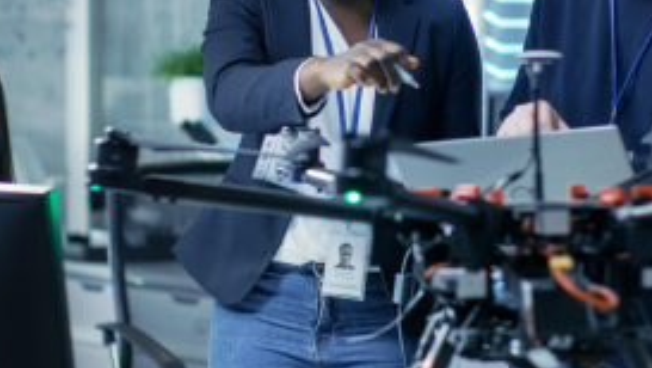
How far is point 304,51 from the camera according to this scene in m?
1.92

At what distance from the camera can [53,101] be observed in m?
5.92

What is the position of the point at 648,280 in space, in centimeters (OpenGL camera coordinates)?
(24, -7, -104)

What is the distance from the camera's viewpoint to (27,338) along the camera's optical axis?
1398 mm

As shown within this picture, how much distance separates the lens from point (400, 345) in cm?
185

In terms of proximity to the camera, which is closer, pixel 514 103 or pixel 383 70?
pixel 383 70

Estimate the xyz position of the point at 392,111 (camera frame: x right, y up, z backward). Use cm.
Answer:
(9, 10, -191)

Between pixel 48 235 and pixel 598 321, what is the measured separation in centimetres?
58

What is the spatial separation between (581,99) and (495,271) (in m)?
0.63

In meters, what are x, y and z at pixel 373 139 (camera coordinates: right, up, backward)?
(0.03, 0.03, -1.00)

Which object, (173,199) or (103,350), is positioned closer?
(173,199)

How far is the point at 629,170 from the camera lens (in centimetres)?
130

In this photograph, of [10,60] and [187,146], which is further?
[10,60]

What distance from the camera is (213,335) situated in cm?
197

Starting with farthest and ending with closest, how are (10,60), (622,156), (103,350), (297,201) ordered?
(10,60) > (103,350) > (622,156) > (297,201)

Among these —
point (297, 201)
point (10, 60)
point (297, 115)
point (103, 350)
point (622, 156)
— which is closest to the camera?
point (297, 201)

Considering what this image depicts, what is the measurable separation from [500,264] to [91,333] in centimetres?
395

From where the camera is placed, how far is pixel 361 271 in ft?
5.95

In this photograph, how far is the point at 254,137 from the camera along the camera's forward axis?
189 centimetres

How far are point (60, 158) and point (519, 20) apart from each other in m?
2.47

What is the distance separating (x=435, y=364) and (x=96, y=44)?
4.58 meters

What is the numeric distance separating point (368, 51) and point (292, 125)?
364 millimetres

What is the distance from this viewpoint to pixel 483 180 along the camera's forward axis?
1.29 m
